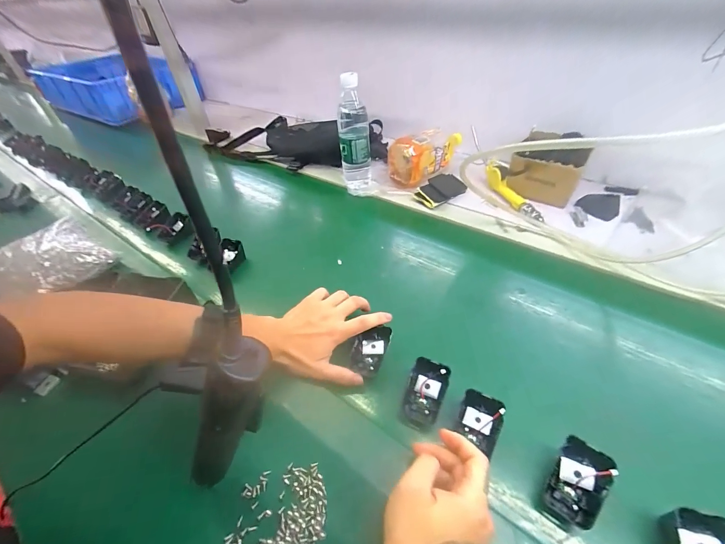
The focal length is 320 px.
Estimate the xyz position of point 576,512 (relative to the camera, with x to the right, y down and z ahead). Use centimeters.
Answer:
(19.9, 22.4, 29.9)

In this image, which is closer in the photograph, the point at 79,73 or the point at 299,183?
the point at 299,183

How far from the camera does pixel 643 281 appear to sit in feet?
1.60

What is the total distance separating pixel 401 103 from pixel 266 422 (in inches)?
32.44

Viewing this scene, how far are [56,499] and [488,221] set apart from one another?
0.73 m

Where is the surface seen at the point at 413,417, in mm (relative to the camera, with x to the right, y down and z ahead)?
(60, 171, 377)

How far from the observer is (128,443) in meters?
0.38

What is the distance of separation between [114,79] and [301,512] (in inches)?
53.73

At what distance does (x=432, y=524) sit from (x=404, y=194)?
0.59 meters

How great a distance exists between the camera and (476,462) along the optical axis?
0.28m

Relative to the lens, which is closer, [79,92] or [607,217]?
[607,217]

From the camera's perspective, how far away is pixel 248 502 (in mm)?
330

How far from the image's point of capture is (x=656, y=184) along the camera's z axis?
653 mm

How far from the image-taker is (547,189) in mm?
627

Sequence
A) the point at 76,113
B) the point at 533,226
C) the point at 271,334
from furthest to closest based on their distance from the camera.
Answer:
the point at 76,113 > the point at 533,226 > the point at 271,334

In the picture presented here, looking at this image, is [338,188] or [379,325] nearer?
[379,325]

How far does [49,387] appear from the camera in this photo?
0.45 metres

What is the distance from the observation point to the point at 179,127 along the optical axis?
130.4cm

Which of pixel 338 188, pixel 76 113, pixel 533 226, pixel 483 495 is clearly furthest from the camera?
pixel 76 113

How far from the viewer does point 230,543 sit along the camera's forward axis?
0.31m

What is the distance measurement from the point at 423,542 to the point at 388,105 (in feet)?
3.01

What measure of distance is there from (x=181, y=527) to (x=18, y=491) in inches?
7.78

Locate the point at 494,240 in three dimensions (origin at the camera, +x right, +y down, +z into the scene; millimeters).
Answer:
(235, -57, 570)
